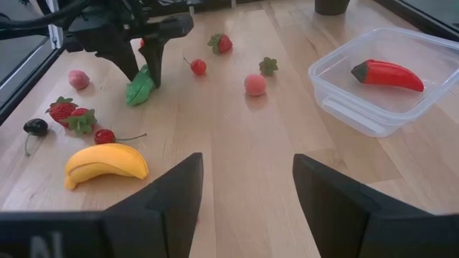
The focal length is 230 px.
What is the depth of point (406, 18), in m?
0.443
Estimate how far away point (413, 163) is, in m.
0.234
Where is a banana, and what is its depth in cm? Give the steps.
Pixel: (110, 158)
Opposite edges: (64, 170), (143, 158)
Span in the image = sqrt((143 - 64)^2 + (170 - 158)^2) = 80 px
Real span: about 8.8 cm
Distance = focal length * real span / span in the image = 230 * 8.8 / 80 = 25.3 cm
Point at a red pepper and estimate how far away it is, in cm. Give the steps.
Pixel: (375, 72)
Opposite edges: (387, 84), (390, 63)
Span in the image = sqrt((390 - 387)^2 + (84 - 63)^2) = 21 px
Real span: about 2.8 cm
Distance = focal length * real span / span in the image = 230 * 2.8 / 21 = 30.7 cm
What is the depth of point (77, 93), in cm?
39.9
